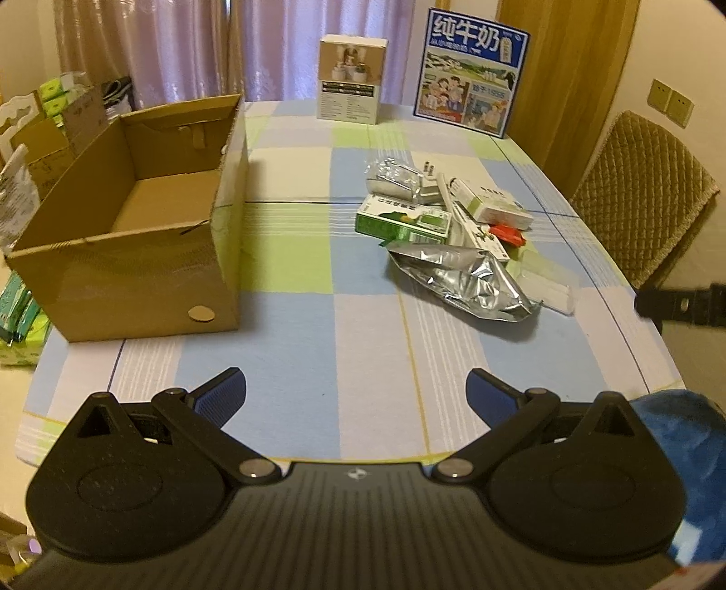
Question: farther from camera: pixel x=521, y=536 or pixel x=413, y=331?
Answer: Pixel x=413, y=331 is the more distant one.

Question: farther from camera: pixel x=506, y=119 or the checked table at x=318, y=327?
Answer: Pixel x=506, y=119 is the more distant one.

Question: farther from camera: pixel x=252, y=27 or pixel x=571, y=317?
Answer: Pixel x=252, y=27 is the more distant one.

